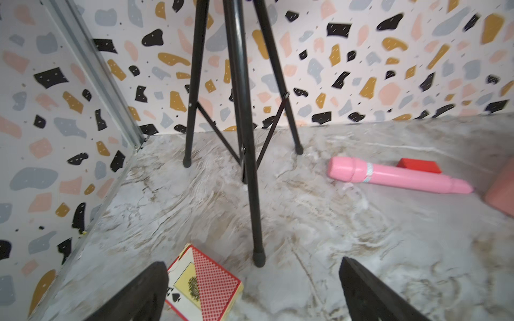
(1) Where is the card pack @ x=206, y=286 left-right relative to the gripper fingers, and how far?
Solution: 5.9cm to the left or so.
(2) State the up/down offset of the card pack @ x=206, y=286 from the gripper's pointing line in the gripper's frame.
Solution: Go 13.5cm down.
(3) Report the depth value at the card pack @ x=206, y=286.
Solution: 22.2cm, roughly.
